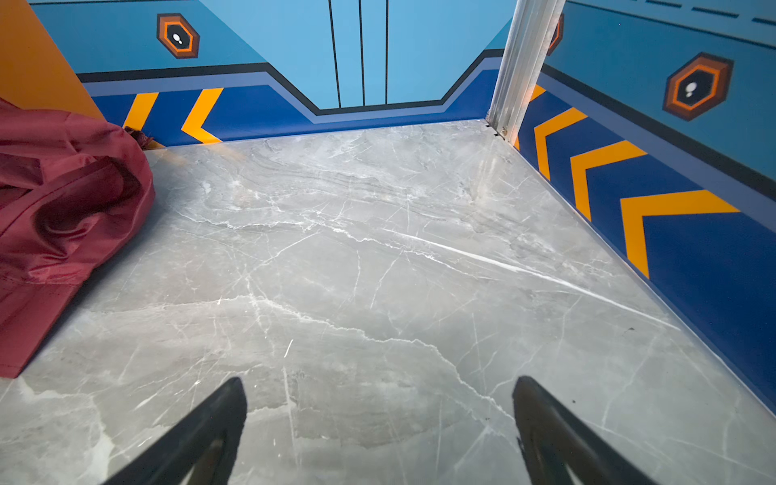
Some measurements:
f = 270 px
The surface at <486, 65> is 5.9 cm above the table.
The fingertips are 8.2 cm off the table.
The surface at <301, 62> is 7.5 cm above the table.
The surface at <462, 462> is 0.0 cm above the table.
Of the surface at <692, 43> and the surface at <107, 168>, the surface at <692, 43> is higher.
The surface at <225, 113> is 1.9 cm above the table.
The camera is 18.4 cm above the table.
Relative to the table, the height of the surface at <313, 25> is 11.3 cm.
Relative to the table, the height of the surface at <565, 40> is 10.1 cm.
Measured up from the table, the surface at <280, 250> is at 0.0 cm.
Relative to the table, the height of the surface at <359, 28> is 10.8 cm.
